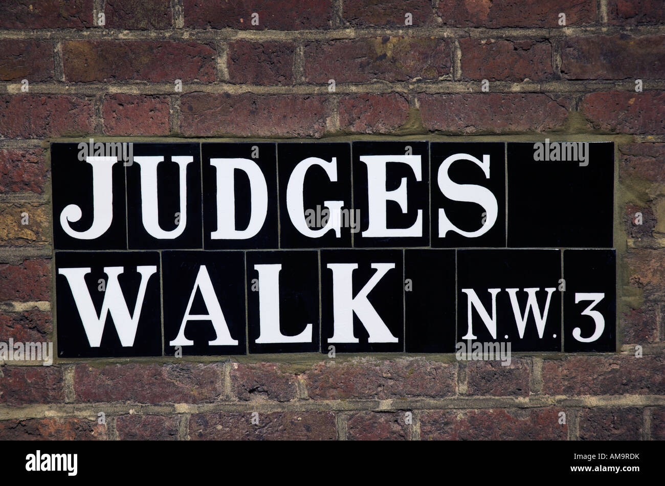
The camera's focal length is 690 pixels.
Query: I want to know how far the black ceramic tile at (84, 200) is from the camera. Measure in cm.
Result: 98.4 cm
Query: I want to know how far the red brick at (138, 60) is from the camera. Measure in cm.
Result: 97.9 cm
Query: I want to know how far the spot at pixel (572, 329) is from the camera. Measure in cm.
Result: 100.1 cm
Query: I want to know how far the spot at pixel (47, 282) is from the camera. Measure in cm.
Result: 99.0 cm
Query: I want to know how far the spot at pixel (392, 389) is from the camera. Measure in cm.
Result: 100.7 cm
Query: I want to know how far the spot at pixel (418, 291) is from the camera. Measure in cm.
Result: 99.8 cm
